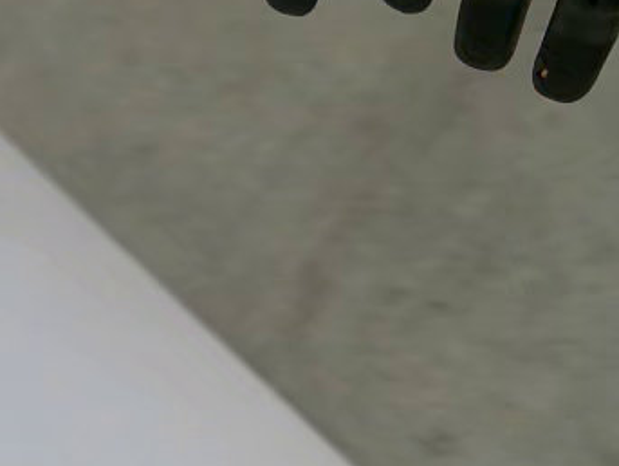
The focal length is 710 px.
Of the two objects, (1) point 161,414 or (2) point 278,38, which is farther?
(2) point 278,38

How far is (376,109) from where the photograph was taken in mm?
676

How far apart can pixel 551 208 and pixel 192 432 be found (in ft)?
1.15

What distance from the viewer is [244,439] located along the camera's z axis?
1.872ft

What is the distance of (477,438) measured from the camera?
2.060ft

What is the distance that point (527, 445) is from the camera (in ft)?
2.01

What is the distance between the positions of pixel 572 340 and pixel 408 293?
14.4cm

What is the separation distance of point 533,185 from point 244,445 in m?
0.33

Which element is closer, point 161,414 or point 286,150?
point 161,414

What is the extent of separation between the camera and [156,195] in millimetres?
754

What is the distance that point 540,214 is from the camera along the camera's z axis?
62.1 cm

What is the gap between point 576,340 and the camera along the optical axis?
605 millimetres

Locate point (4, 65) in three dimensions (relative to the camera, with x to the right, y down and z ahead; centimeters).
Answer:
(-36.6, -20.0, 83.8)

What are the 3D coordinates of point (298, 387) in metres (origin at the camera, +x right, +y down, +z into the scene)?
(-0.011, 0.150, 0.687)

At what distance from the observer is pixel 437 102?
65.7 centimetres

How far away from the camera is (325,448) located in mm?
656

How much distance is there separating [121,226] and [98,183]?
58mm

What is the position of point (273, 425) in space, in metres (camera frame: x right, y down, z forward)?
(-0.032, 0.171, 0.627)

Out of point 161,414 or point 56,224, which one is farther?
point 56,224

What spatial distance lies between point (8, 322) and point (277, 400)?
27.7 cm

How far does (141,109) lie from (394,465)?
0.45 m
